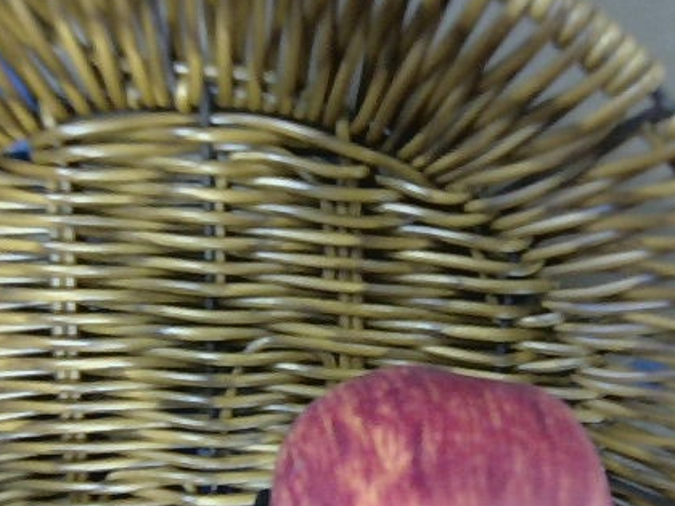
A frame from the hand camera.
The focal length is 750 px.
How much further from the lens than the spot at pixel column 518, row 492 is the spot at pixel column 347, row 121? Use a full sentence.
With the spot at pixel column 518, row 492 set to zero depth, the spot at pixel column 347, row 121 sits at 5.1 cm.

